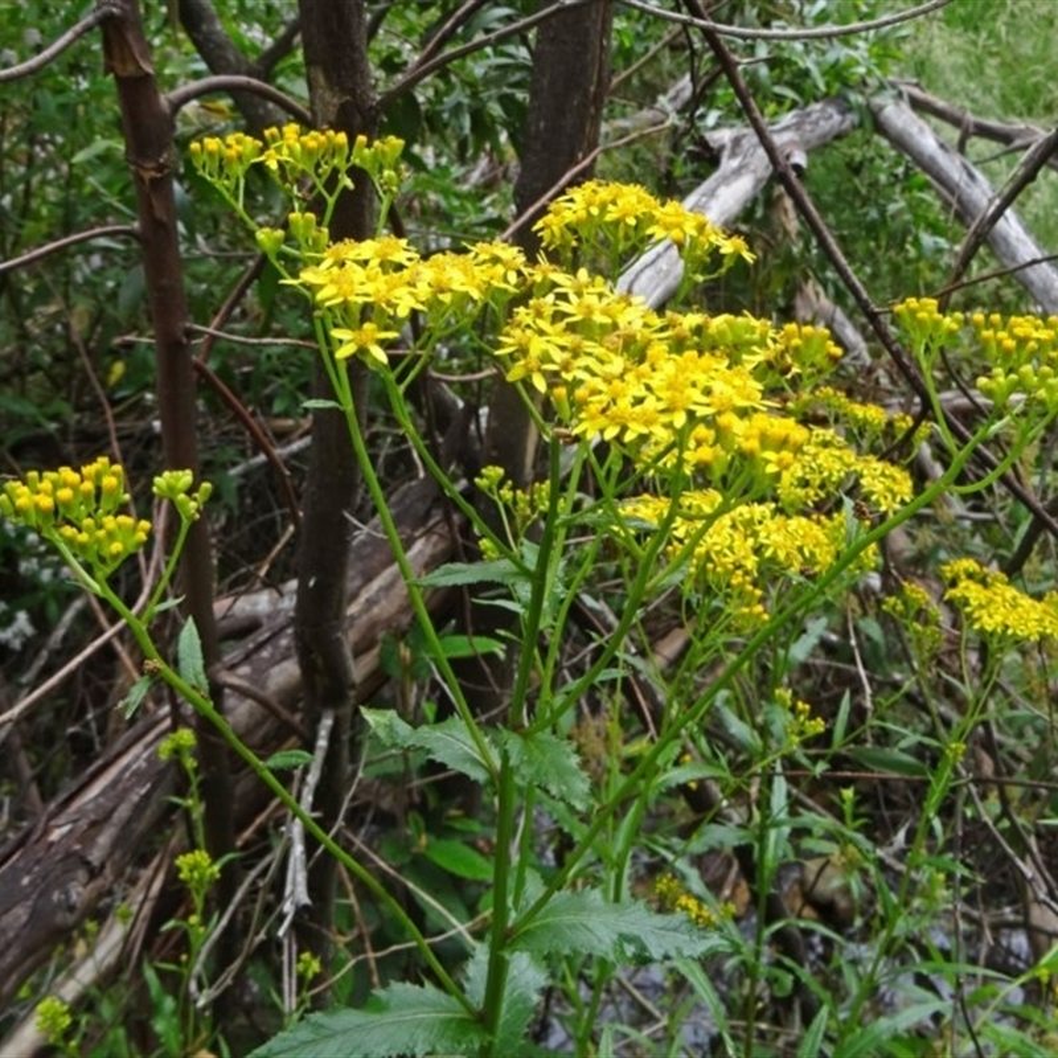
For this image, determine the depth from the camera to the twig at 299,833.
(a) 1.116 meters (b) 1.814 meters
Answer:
b
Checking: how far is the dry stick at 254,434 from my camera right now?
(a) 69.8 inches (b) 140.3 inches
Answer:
a
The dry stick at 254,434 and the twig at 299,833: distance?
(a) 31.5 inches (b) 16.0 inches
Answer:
b
